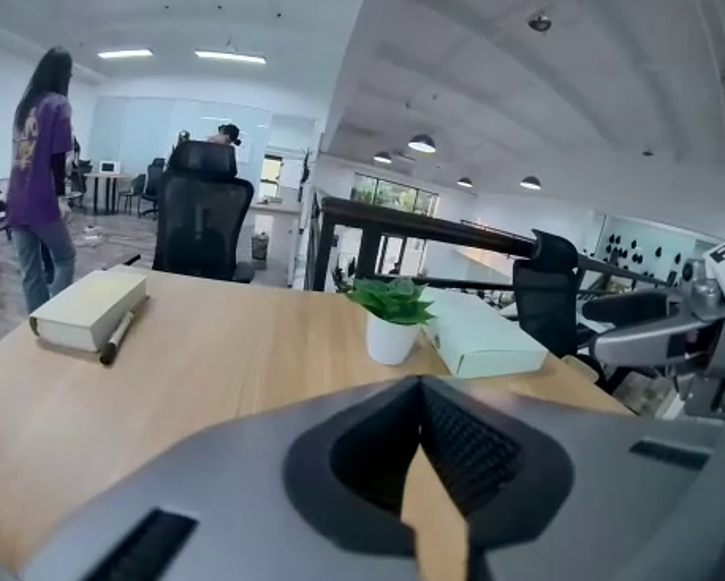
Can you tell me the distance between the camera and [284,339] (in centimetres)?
46.9

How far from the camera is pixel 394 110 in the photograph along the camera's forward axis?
14.312 ft

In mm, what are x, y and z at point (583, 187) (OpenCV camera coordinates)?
(4903, -2227, 3596)

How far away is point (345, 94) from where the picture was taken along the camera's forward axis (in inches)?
89.27

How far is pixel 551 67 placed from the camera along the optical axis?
1.761 m

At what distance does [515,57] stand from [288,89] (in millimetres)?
4043

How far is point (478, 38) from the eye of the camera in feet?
6.090

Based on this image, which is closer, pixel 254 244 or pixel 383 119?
pixel 254 244

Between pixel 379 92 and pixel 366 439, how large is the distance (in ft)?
18.046

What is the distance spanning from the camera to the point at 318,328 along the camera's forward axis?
1.725 feet

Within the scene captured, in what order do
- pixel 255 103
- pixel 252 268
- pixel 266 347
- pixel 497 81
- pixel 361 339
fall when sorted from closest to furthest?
pixel 266 347
pixel 361 339
pixel 252 268
pixel 497 81
pixel 255 103

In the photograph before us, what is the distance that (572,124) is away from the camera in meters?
2.668

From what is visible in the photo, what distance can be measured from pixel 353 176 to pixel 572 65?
19.124 ft

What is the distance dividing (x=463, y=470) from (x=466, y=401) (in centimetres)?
2.5

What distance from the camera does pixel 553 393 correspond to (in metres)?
0.376

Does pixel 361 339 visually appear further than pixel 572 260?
No

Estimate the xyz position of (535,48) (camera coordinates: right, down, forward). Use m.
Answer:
(2.104, -3.135, 1.593)

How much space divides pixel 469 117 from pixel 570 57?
2.513 meters

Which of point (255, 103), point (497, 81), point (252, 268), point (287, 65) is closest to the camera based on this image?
point (252, 268)

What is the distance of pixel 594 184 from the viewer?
332.7cm

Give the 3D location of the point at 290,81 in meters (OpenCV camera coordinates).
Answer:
(-1.571, -3.862, 3.545)

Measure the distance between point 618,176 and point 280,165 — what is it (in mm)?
7289

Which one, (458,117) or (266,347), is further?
(458,117)
